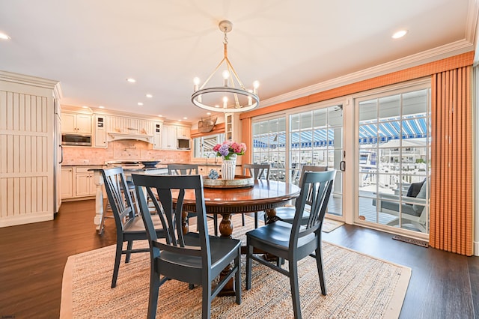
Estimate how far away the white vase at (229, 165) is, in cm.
205.9
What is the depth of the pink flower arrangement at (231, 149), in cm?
198.0
